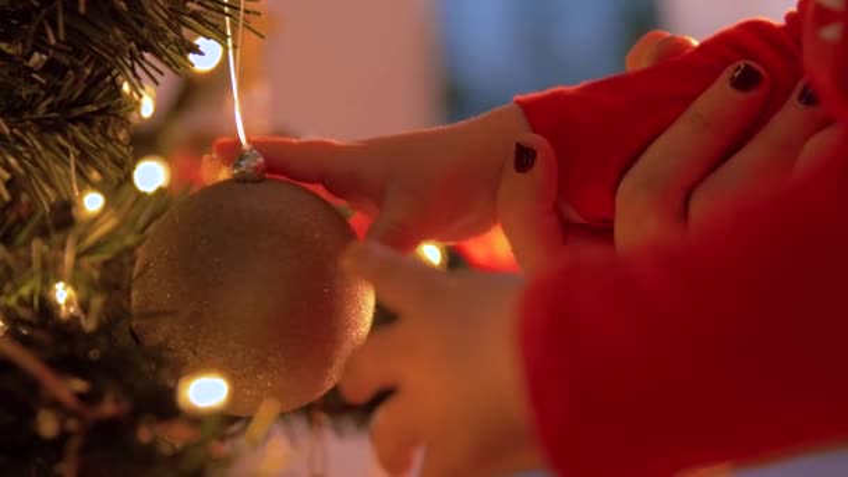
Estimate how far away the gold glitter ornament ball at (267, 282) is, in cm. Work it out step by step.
Edges: (130, 296), (375, 296)
Real size ~ 7.8 cm
Apparent size = 375 - 130 = 245 px
Focal length ~ 1930 px
Distance = focal length * real size / apparent size = 1930 * 7.8 / 245 = 61.4 cm
